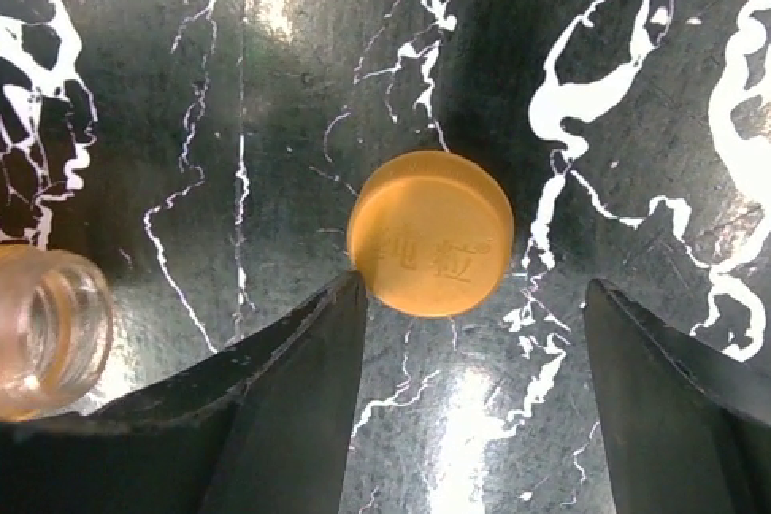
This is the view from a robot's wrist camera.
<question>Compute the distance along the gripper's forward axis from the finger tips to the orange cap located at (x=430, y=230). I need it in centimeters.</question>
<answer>About 0.6 centimeters.</answer>
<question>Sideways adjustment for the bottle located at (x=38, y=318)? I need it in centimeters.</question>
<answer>Left 9.7 centimeters.</answer>
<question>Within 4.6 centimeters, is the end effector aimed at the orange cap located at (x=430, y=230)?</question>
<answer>Yes.</answer>
